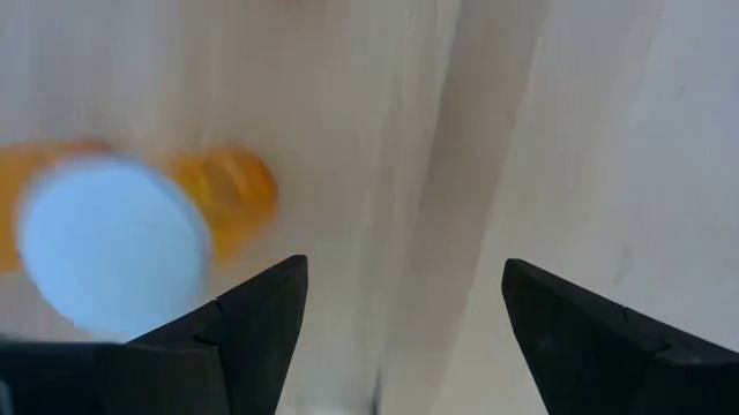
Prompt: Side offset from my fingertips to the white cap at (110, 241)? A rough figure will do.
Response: Left: 7 cm

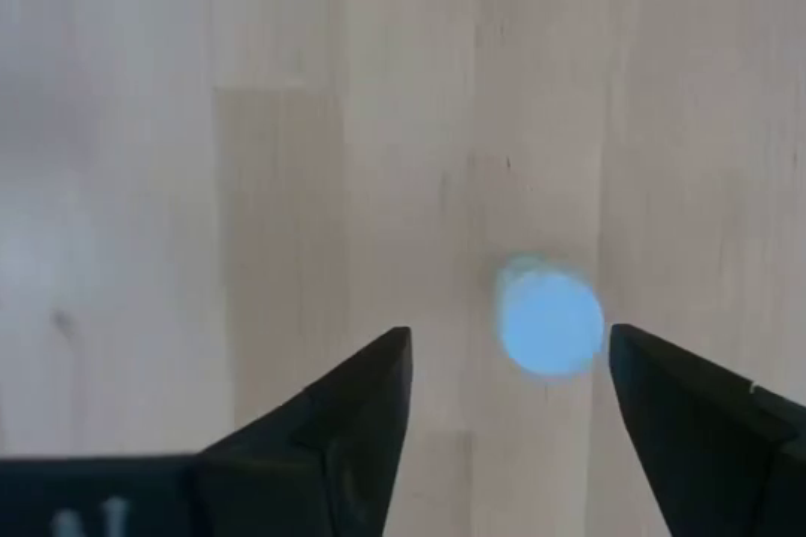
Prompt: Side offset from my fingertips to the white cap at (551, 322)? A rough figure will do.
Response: Right: 1 cm

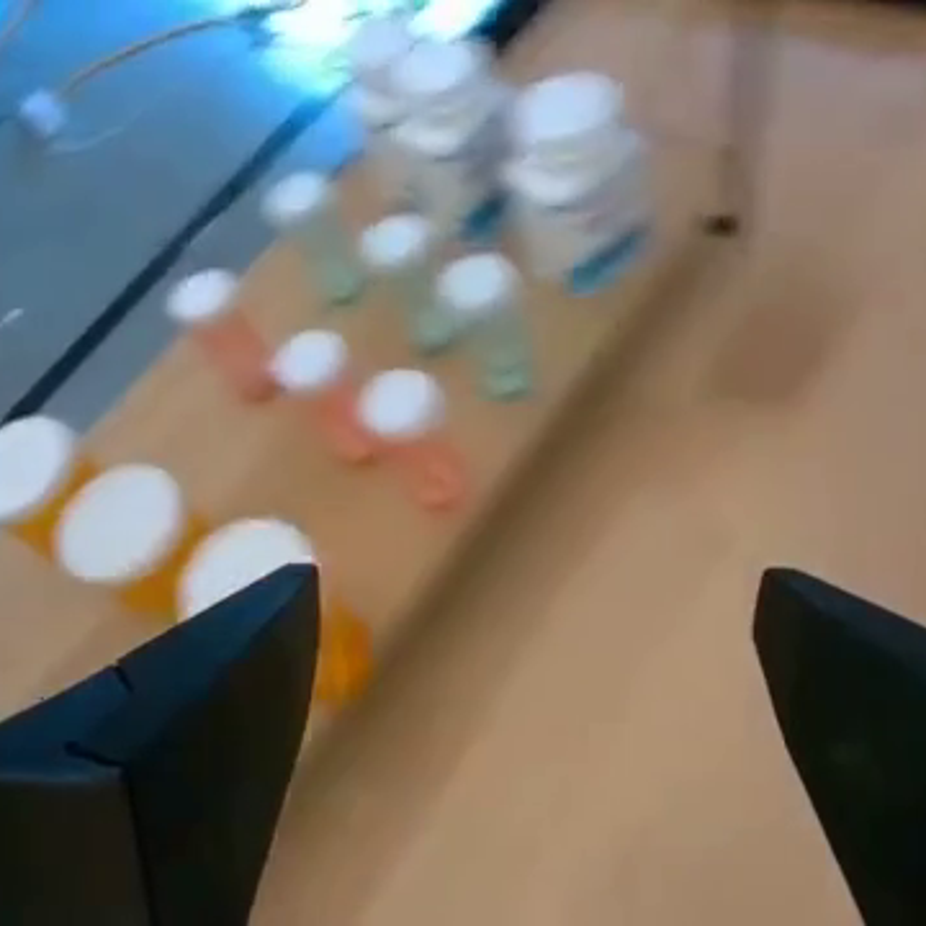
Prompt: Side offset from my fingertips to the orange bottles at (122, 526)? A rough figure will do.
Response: Left: 13 cm

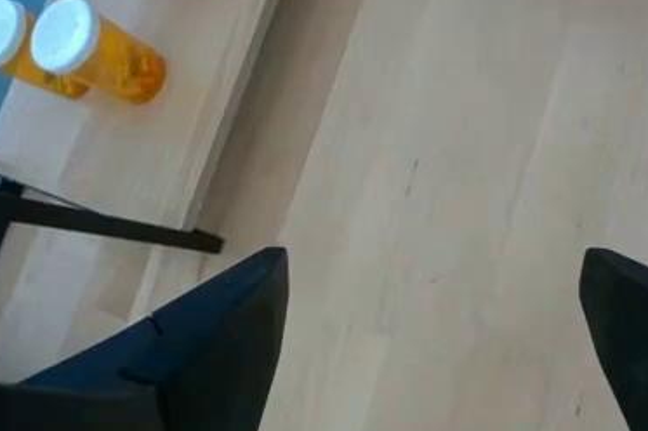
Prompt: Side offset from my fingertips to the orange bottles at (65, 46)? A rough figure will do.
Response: Left: 19 cm

